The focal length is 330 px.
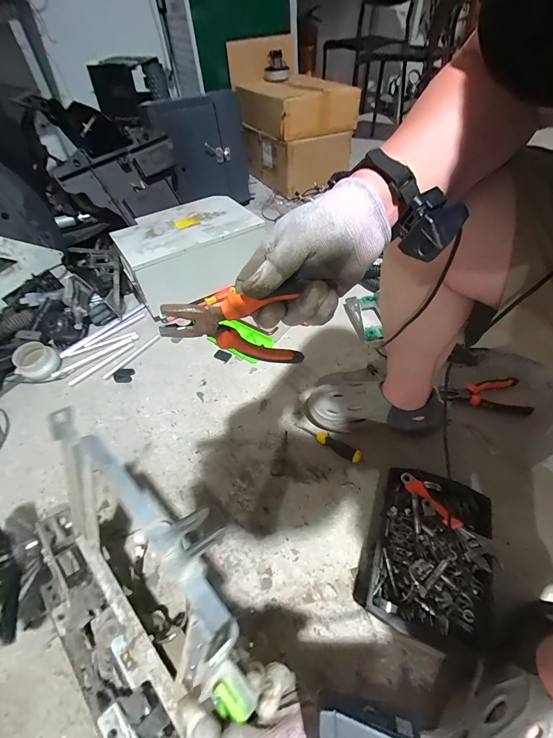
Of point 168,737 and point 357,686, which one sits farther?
point 357,686

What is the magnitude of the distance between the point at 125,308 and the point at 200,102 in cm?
88.1

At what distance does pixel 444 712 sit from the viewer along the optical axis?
0.452m

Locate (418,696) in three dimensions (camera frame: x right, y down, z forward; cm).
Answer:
(20.6, 47.3, 47.0)

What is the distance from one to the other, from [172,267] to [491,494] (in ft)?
3.214

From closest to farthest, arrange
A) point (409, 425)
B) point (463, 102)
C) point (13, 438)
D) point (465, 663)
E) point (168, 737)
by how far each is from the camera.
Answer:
point (463, 102) < point (168, 737) < point (465, 663) < point (409, 425) < point (13, 438)

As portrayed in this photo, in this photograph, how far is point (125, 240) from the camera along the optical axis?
39.24 inches

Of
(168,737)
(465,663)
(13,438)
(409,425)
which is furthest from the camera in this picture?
(13,438)

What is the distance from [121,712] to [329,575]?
34.4 cm

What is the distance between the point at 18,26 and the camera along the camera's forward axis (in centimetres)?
130.0

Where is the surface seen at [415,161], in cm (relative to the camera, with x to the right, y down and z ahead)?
(11.9, -17.8, 27.9)

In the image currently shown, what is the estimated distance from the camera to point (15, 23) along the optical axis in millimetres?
1272

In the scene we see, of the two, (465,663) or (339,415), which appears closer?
(465,663)

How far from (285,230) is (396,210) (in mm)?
101

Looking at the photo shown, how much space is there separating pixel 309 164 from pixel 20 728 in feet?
6.099

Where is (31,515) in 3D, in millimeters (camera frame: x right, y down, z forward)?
(-515, 307, 682)

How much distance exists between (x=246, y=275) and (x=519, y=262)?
0.315 metres

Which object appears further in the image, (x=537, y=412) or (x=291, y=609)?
(x=537, y=412)

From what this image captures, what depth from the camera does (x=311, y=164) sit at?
1.493 meters

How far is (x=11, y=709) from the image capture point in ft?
1.611

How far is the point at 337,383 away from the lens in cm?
77.2

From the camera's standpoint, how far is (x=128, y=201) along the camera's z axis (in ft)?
3.960

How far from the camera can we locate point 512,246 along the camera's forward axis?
366 millimetres
